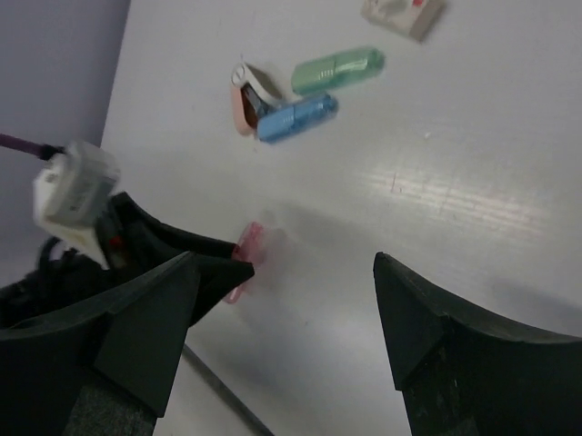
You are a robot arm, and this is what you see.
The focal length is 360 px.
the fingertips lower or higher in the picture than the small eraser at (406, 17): lower
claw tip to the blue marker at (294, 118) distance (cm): 19.6
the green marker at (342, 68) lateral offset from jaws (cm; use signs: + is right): 3.9
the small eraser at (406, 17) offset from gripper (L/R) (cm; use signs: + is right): 8.0
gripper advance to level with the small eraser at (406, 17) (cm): 18.3
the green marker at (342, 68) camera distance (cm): 28.7
